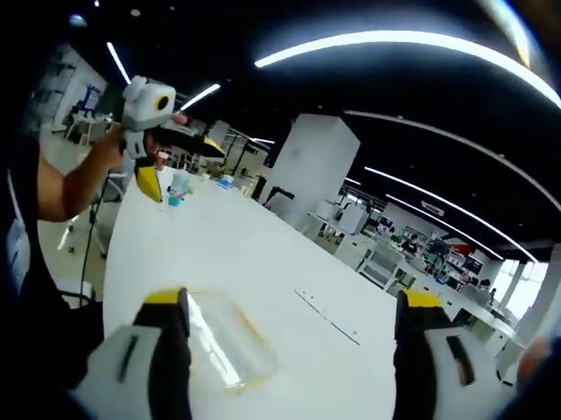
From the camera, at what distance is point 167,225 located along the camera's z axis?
0.589 metres

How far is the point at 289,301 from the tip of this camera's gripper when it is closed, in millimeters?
449

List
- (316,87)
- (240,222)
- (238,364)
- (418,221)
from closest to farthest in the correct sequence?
(238,364)
(240,222)
(316,87)
(418,221)

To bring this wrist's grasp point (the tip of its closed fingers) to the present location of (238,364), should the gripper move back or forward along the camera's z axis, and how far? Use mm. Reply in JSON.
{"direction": "forward", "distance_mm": 114}

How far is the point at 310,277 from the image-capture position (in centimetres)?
74.3

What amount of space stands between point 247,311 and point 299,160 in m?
3.289

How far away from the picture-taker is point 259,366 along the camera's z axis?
0.256m

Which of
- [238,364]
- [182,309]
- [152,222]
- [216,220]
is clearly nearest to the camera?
[182,309]

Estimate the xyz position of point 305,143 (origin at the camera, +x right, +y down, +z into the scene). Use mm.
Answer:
(297, -1342, 3412)

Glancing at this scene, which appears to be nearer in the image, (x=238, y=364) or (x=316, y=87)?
(x=238, y=364)

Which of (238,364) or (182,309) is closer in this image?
(182,309)

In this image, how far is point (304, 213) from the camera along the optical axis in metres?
3.337

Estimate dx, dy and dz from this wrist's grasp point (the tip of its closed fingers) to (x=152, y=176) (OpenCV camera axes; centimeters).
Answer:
(-16.7, -9.7, 3.7)

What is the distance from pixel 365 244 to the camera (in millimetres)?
2342

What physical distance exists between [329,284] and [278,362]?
50.2 cm

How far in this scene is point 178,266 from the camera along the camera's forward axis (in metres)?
0.424

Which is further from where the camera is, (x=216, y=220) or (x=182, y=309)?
(x=216, y=220)

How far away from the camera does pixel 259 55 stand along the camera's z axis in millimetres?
2155

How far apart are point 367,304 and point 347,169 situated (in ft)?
11.567

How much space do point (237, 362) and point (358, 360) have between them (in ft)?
1.021

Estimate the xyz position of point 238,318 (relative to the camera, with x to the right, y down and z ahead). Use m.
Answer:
(-0.118, 0.245, 0.363)

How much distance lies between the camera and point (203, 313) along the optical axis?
325 mm

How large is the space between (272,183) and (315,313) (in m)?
3.403

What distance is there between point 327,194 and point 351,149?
1.134 m

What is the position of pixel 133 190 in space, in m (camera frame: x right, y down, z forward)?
(-0.777, -0.112, 0.666)

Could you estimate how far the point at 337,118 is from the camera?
305.4 cm

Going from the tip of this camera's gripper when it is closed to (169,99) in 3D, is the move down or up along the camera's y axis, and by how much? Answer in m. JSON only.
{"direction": "up", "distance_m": 0.225}
